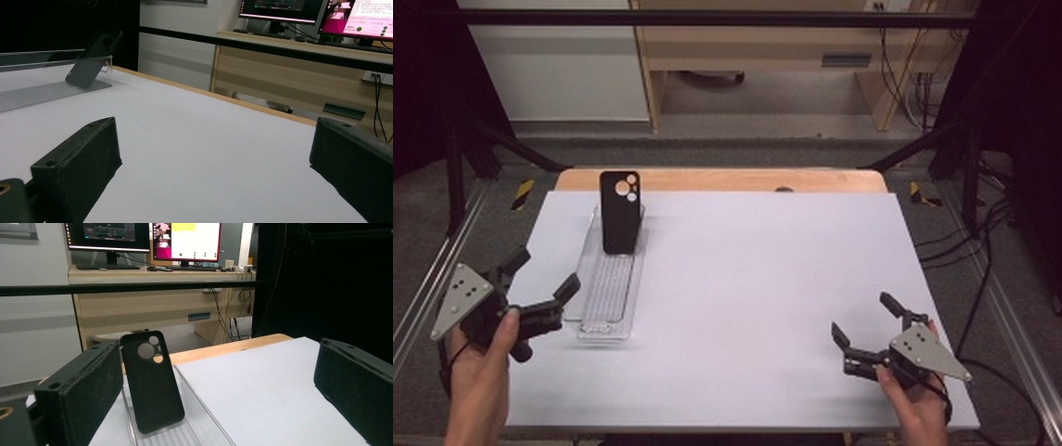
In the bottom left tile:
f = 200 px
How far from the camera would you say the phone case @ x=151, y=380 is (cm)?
34.3

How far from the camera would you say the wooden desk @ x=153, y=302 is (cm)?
149.7

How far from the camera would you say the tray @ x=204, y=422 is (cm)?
27.7

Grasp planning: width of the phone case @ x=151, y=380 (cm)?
7.6

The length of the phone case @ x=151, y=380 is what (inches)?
6.5

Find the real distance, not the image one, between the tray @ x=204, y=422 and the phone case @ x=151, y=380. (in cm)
11.8

